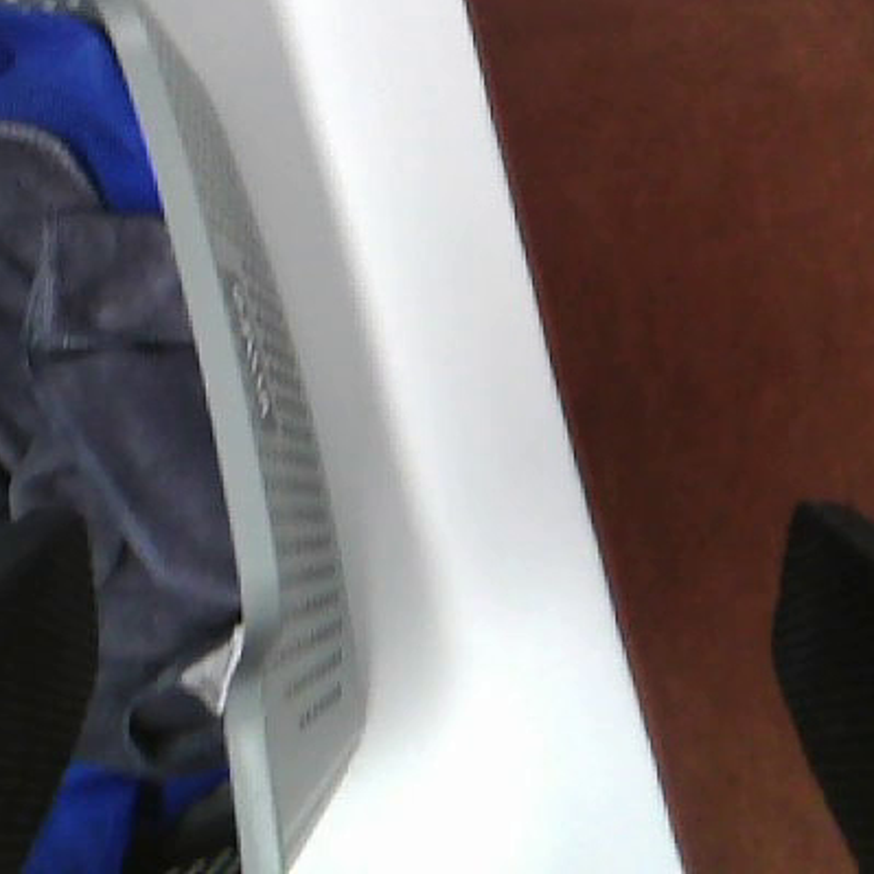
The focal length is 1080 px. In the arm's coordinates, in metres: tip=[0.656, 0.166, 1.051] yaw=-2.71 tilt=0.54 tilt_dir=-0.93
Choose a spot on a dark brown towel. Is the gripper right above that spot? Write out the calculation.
Dark brown towel: pixel (811, 64)
Where the gripper would land: (512, 512)
Offset right in the image ≈ 0.127 m
Offset up in the image ≈ 0.190 m
Image right, in the arm's axes = (cos(yaw), sin(yaw)) = (cos(-2.71), sin(-2.71)) = (-0.908, -0.418)
Image up, in the arm's axes = (-sin(yaw), cos(yaw)) = (0.418, -0.908)
Move = offset right × image right + offset up × image up = 0.127 × (-0.908, -0.418) + 0.190 × (0.418, -0.908) = (-0.036, -0.226) m
New position = tip + move = (0.656, 0.166) + (-0.036, -0.226) = (0.620, -0.060) m
Length of the move = √((-0.036)² + (-0.226)²) = 0.229 m
Lined up (within 0.02 m)? 0.229 ≥ 0.02, so no
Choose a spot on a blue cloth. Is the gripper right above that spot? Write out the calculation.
Blue cloth: pixel (40, 69)
Where the gripper would land: (512, 512)
Offset right in the image ≈ -0.187 m
Offset up in the image ≈ 0.173 m
Image right, in the arm's axes = (cos(yaw), sin(yaw)) = (cos(-2.71), sin(-2.71)) = (-0.908, -0.418)
Image up, in the arm's axes = (-sin(yaw), cos(yaw)) = (0.418, -0.908)
Move = offset right × image right + offset up × image up = -0.187 × (-0.908, -0.418) + 0.173 × (0.418, -0.908) = (0.242, -0.079) m
New position = tip + move = (0.656, 0.166) + (0.242, -0.079) = (0.898, 0.087) m
Length of the move = √(0.242² + (-0.079)²) = 0.255 m
Lined up (within 0.02 m)? 0.255 ≥ 0.02, so no
